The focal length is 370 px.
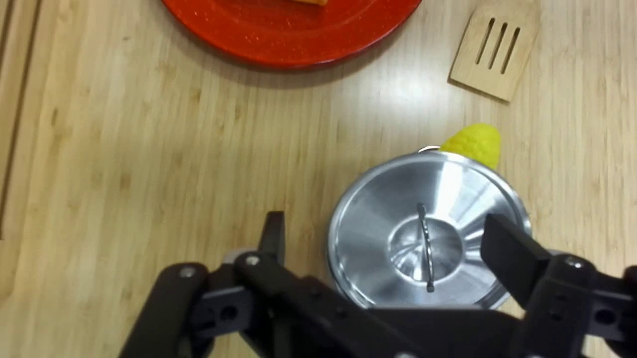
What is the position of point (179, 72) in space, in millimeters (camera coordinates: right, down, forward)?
(-122, -95, 322)

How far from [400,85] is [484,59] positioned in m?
0.078

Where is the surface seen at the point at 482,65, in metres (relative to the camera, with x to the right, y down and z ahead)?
(0.145, -0.102, 0.323)

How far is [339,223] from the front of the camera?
22.5 cm

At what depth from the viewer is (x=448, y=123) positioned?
319mm

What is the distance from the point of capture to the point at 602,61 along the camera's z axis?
1.080 ft

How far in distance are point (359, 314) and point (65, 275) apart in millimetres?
310

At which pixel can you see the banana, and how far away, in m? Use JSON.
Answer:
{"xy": [475, 143], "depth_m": 0.218}

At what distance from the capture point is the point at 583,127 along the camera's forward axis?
32.0 centimetres

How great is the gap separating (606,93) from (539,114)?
6.5cm

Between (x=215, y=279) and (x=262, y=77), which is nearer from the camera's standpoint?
(x=215, y=279)

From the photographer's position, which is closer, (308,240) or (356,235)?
(356,235)

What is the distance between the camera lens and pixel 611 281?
113mm

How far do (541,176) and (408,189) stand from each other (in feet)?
0.543

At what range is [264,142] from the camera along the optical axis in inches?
12.41

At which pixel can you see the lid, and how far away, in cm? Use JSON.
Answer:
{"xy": [428, 231], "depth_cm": 22.4}

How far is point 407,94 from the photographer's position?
0.322 metres

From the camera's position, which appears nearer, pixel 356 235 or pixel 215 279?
pixel 215 279

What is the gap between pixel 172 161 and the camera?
313 mm
